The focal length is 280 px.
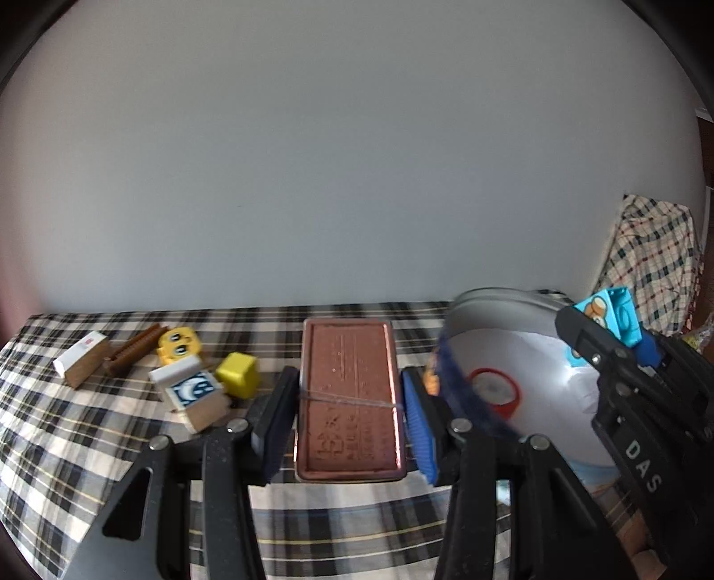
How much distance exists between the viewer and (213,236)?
0.32 meters

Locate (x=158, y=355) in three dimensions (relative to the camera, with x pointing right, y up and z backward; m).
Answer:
(-0.215, -0.056, -0.249)

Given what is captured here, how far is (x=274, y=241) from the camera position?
33.8cm

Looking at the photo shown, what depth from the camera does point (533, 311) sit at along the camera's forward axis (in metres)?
0.31

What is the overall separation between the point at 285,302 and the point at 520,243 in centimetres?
40.6

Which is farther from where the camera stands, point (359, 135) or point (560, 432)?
point (359, 135)

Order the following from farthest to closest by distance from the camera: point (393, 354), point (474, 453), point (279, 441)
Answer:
point (393, 354)
point (279, 441)
point (474, 453)

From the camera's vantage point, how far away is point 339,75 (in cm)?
25.0

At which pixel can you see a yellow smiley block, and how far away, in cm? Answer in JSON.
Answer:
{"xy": [179, 346], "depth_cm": 22.4}

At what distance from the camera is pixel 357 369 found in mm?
113

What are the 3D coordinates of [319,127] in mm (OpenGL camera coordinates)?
(-37, 218, -283)

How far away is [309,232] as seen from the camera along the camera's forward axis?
342mm

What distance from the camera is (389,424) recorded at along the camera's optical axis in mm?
97

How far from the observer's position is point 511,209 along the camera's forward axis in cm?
37.2

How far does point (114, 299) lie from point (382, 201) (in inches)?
17.10

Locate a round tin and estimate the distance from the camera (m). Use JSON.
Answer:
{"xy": [527, 370], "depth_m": 0.256}

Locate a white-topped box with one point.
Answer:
(80, 364)

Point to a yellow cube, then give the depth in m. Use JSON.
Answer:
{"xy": [238, 374], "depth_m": 0.206}

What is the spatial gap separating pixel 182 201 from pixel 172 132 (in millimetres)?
100

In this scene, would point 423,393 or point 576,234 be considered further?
point 576,234

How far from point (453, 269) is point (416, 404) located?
0.35 m

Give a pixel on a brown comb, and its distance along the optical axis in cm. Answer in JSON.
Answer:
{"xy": [133, 349], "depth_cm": 23.1}
